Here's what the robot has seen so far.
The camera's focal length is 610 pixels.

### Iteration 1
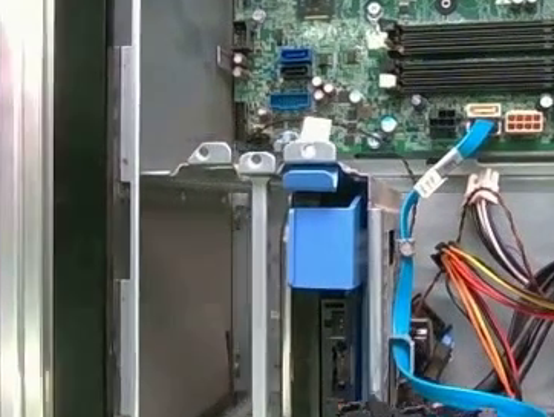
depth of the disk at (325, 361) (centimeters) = 20.1

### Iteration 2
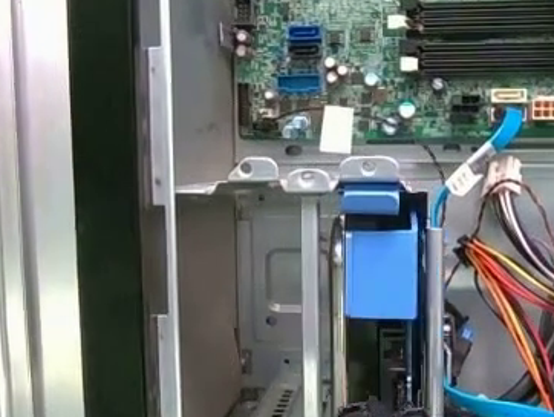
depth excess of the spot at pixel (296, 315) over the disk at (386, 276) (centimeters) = 16.6
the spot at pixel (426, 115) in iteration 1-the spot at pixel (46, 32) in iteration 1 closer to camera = spot at pixel (426, 115) in iteration 1
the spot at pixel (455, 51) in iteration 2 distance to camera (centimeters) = 29.8
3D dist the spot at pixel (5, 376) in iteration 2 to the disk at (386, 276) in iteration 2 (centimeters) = 30.0
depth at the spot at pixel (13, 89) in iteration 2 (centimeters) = 37.2
